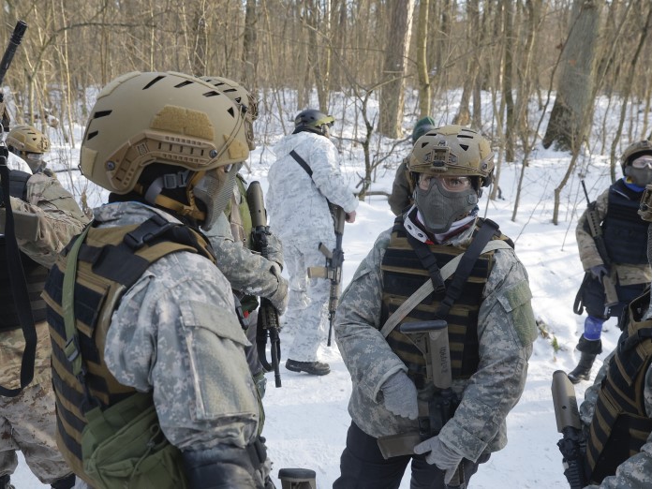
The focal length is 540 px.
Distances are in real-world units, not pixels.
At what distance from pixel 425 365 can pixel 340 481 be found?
72 cm

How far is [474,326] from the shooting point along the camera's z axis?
2242mm

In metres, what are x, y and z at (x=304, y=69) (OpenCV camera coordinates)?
(-0.50, -4.10, 12.72)

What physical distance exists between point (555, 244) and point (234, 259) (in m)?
6.23

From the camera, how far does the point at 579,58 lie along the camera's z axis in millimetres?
10693

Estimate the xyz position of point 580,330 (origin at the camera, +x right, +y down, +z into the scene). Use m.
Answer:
(2.58, 0.87, 5.71)

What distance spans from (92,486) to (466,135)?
1938 mm

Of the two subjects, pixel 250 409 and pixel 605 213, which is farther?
pixel 605 213

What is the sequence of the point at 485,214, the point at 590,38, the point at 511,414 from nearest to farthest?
the point at 511,414
the point at 485,214
the point at 590,38

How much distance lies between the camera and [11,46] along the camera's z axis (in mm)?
1816

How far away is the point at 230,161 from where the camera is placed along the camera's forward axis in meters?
1.53

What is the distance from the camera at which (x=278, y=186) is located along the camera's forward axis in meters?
4.85

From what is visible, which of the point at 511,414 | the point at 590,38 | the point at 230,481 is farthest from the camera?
the point at 590,38

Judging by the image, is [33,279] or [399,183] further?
[399,183]

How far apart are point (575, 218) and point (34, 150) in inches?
308

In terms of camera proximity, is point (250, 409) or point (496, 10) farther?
point (496, 10)

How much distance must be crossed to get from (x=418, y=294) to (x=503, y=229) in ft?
20.7

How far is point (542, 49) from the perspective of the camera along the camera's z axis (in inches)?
671

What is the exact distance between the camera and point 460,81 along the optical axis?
50.2ft

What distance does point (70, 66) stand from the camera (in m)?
11.4

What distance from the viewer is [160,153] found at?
4.57 feet

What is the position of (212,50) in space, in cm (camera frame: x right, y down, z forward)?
(-189, -323, 892)

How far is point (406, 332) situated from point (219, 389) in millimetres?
1084
